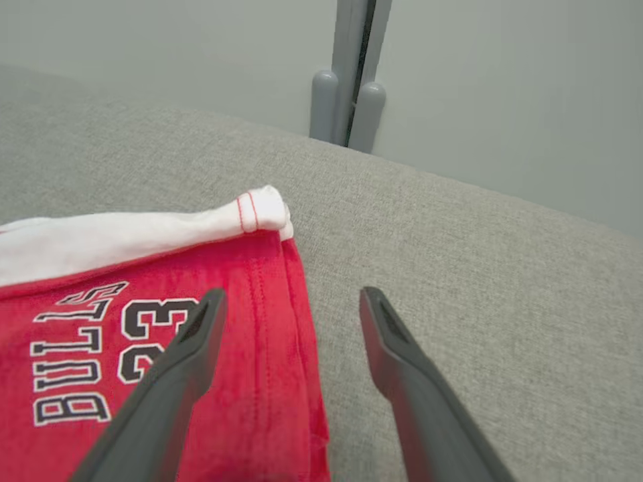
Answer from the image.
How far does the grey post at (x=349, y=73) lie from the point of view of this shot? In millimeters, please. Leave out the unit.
483
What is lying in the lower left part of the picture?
A folded red jersey
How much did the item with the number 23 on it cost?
Can't tell from the photo
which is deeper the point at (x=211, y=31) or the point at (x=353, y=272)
point at (x=211, y=31)
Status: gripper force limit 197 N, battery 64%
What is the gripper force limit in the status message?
197 N
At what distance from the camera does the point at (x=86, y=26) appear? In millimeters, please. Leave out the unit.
529
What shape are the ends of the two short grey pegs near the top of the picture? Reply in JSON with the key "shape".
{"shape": "rounded"}
